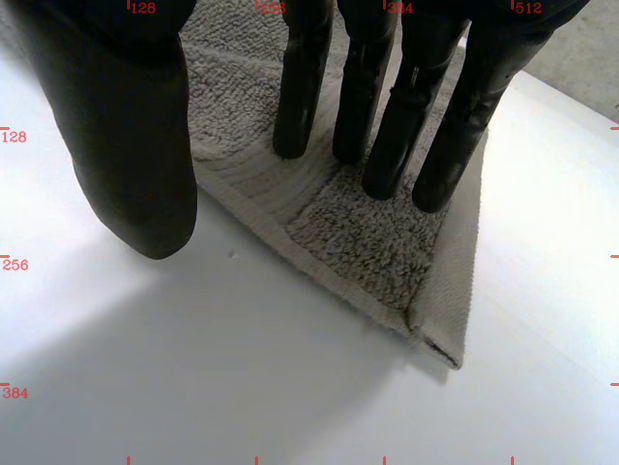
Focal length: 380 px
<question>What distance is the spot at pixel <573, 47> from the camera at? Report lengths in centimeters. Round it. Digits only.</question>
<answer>52</answer>
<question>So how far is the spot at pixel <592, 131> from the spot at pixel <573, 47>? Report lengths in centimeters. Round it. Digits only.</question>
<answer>15</answer>
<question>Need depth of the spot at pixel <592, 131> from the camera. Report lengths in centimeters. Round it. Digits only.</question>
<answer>45</answer>
